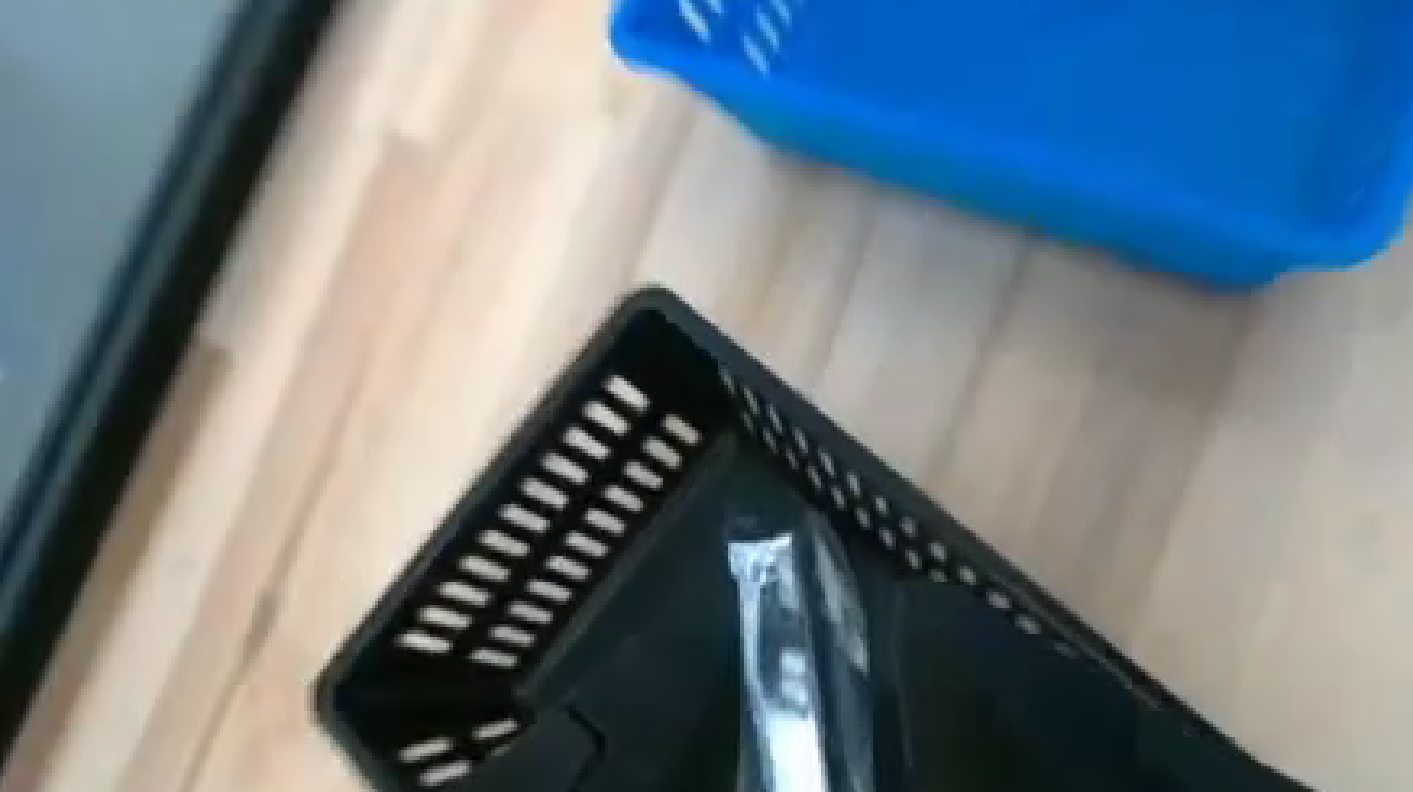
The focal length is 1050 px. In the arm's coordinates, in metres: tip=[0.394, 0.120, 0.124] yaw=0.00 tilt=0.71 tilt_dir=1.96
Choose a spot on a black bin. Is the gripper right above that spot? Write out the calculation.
Black bin: at (489, 557)
Going straight down, the gripper lands at: (960, 704)
Gap right in the picture ≈ -0.091 m
Gap up in the picture ≈ 0.029 m
Picture right, in the arm's axes = (cos(yaw), sin(yaw)) = (cos(0.00), sin(0.00)) = (1.000, 0.000)
Picture up, in the arm's axes = (-sin(yaw), cos(yaw)) = (0.000, 1.000)
Move = gap right × picture right + gap up × picture up = -0.091 × (1.000, 0.000) + 0.029 × (0.000, 1.000) = (-0.091, 0.029) m
New position = tip + move = (0.394, 0.120) + (-0.091, 0.029) = (0.303, 0.149) m
Distance to move = √((-0.091)² + 0.029²) = 0.096 m
Lined up (within 0.02 m)? 0.096 ≥ 0.02, so no
